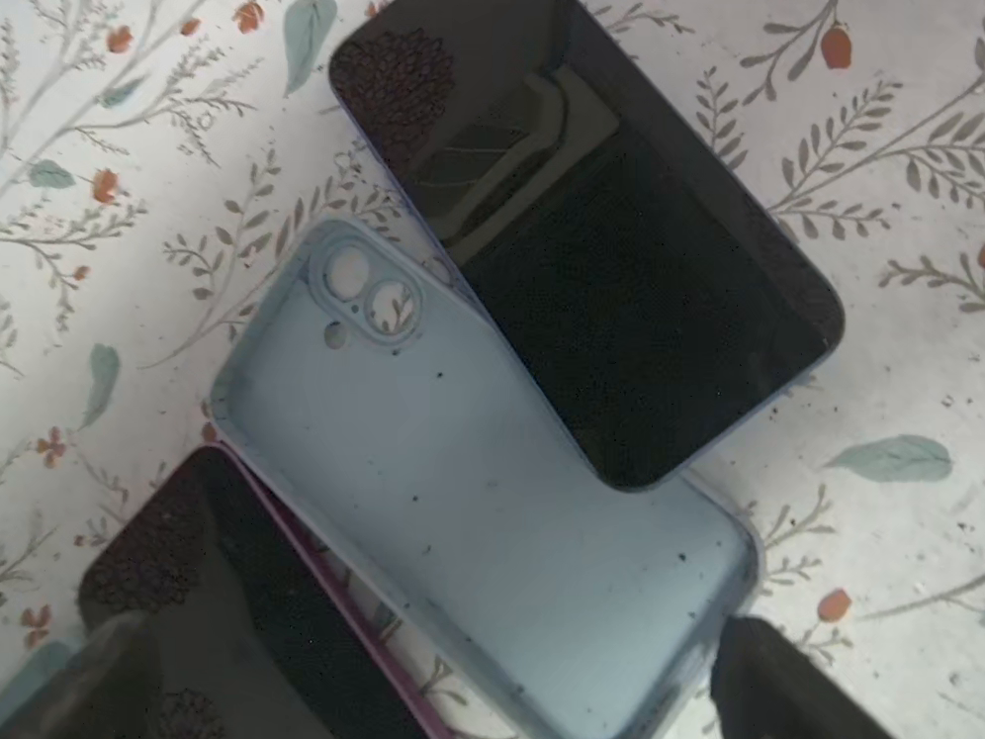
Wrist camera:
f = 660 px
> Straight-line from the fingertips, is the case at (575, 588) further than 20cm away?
No.
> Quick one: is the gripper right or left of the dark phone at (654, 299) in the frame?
Left.
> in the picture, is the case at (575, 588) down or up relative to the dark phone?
Down.
